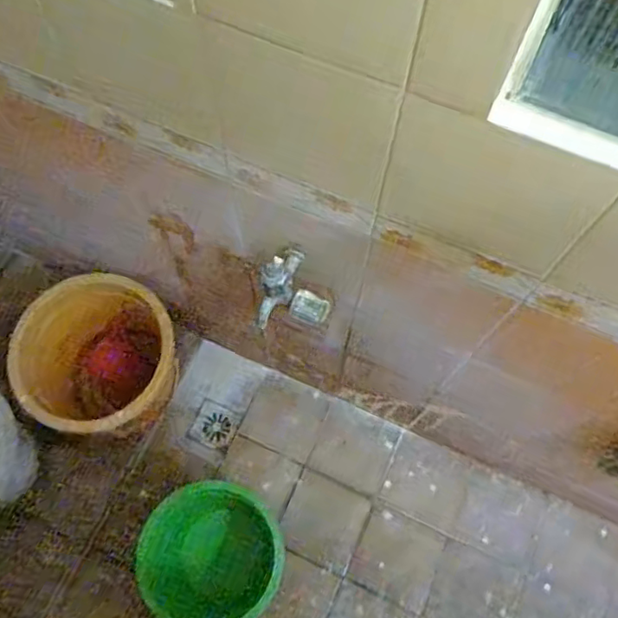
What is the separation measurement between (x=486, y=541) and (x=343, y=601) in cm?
37.4

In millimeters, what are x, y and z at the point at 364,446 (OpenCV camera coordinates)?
(142, 348, 1514)

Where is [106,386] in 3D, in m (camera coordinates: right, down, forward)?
(-0.436, 0.167, 1.288)

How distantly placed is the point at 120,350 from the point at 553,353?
3.180 ft

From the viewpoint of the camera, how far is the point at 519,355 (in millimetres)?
1388

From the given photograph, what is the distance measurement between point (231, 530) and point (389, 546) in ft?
1.334

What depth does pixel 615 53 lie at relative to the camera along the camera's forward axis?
0.421 m

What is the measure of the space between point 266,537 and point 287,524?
0.184 meters

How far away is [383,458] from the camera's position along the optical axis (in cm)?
150.4

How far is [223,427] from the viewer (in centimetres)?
152.9

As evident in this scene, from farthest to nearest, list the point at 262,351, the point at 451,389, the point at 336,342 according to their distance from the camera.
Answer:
the point at 451,389 → the point at 262,351 → the point at 336,342

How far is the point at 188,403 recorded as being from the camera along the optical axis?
1.507 meters

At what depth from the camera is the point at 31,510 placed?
1.275 meters

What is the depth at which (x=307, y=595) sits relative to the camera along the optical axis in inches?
55.40

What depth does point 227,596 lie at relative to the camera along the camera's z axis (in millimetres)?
1214

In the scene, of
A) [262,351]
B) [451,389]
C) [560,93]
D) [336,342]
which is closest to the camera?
[560,93]

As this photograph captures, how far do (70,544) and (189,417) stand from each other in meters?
0.386

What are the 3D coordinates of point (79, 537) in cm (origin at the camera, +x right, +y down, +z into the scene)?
(-52.2, 52.0, 135.4)

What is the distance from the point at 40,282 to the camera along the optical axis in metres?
1.342

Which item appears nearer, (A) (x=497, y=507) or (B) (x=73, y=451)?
(B) (x=73, y=451)

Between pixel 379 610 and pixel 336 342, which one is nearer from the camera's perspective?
pixel 336 342

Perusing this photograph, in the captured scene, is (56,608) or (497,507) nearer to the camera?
(56,608)

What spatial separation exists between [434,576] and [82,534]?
32.61 inches
